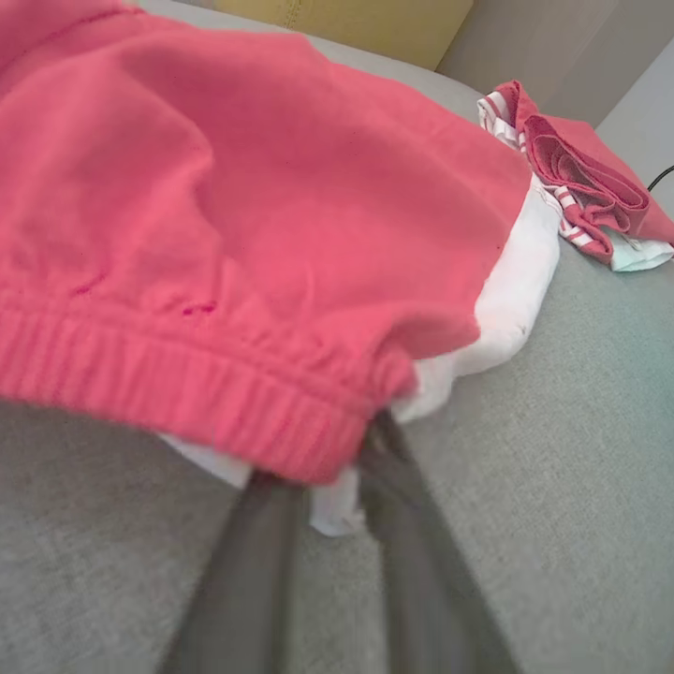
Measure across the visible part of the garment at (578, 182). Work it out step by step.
Actual span ≈ 18.7 cm
Edges: (496, 89), (652, 266)
Span in the image = √((652 − 496)² + (266 − 89)²) = 236 px
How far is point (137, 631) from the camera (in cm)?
9.0
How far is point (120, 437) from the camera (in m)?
0.107
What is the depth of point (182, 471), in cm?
11.0
